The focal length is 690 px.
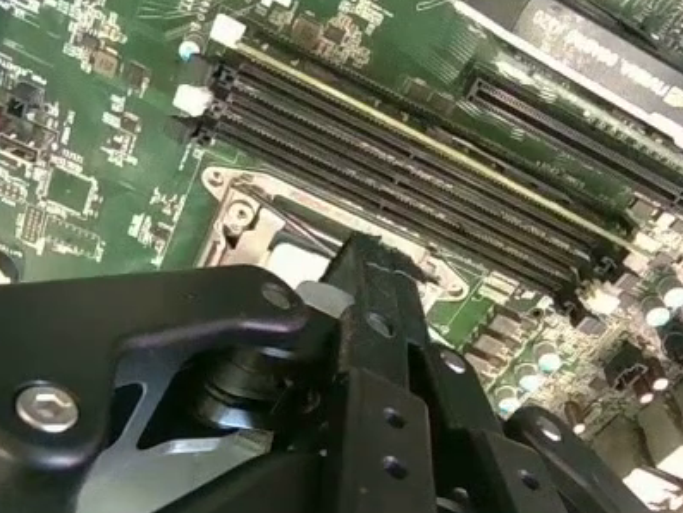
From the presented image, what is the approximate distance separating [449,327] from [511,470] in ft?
0.56

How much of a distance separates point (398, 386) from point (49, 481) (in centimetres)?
5.0

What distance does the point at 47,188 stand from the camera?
0.792 feet

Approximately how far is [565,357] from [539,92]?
0.11 meters

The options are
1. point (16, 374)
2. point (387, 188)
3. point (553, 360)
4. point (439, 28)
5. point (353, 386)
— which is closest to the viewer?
point (16, 374)

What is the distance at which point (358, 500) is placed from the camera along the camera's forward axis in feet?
0.23

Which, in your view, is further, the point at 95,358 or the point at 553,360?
the point at 553,360

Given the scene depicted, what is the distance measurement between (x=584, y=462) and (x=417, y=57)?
13.7cm

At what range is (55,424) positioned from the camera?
2.61 inches

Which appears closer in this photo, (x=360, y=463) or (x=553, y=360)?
(x=360, y=463)

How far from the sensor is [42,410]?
2.64 inches

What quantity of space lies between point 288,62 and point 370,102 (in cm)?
2.8

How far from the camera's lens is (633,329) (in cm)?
25.4

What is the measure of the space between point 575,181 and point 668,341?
7.5 cm

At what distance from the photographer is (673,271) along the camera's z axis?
0.787 ft

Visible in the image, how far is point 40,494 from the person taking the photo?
0.07 meters

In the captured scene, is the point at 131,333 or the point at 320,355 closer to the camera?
the point at 131,333

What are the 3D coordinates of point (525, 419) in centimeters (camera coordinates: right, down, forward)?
(3.1, 2.8, 11.5)

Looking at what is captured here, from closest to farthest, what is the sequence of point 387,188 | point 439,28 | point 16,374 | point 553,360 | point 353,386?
point 16,374
point 353,386
point 439,28
point 387,188
point 553,360

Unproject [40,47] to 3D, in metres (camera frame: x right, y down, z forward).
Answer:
(-0.094, -0.065, 0.215)

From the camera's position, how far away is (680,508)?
0.840 feet

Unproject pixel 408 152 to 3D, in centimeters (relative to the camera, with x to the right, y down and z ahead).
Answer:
(2.1, -3.3, 22.1)

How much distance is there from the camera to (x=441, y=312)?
25.6cm
